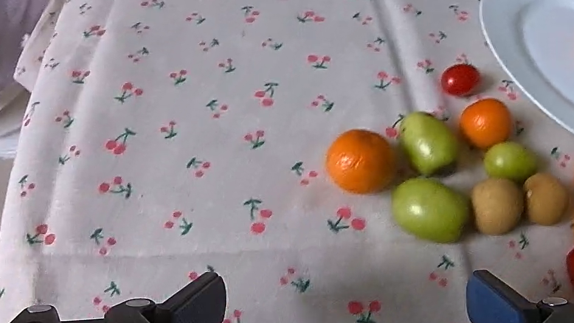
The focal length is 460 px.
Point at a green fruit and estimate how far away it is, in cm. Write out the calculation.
Location: (429, 211)
Edge pixels: (393, 193), (463, 226)
Size in the image = √((463 - 393)² + (226 - 193)²) = 77 px
Actual size ≈ 3.6 cm
Distance = focal length × actual size / size in the image = 460 × 3.6 / 77 = 21.5 cm
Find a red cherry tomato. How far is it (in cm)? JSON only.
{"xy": [459, 79], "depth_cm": 26.0}
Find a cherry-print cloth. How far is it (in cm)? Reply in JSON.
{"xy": [196, 65], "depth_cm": 26.1}
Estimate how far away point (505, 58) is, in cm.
27.6
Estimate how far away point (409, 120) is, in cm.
23.0
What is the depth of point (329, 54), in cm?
27.8
